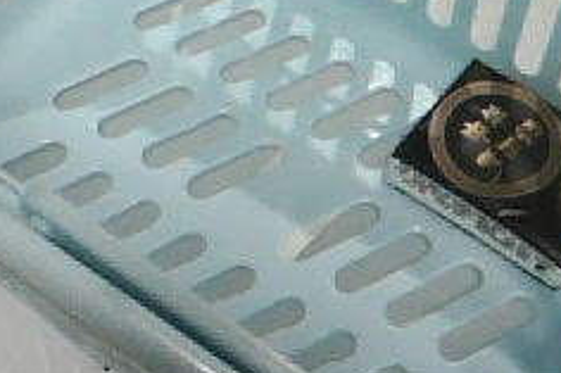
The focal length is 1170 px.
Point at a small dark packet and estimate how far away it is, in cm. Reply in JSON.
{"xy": [502, 162], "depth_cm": 40.9}
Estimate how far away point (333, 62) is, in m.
0.46
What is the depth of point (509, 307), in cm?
40.8
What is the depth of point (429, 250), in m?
0.42
